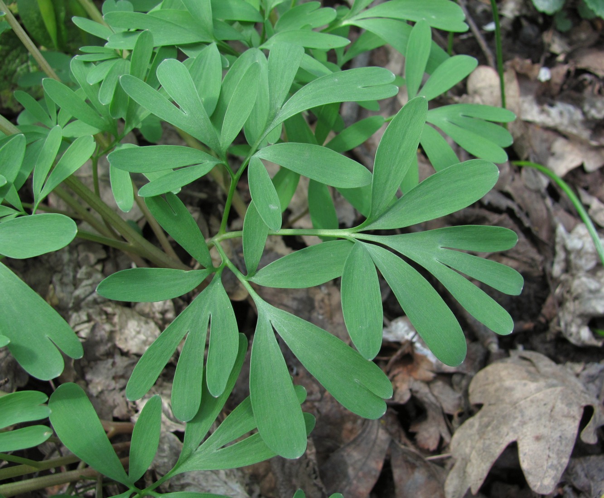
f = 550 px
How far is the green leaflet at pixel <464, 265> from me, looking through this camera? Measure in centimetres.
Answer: Somewhere near 13.9 cm.
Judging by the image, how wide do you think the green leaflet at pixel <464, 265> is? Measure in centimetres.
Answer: Somewhere near 1.9 cm.
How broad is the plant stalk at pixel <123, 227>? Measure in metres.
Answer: About 0.003 m.
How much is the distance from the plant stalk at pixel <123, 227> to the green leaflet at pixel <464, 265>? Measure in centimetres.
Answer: Roughly 10.0 cm.
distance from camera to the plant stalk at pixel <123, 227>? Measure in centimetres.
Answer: Roughly 16.9 cm from the viewpoint.
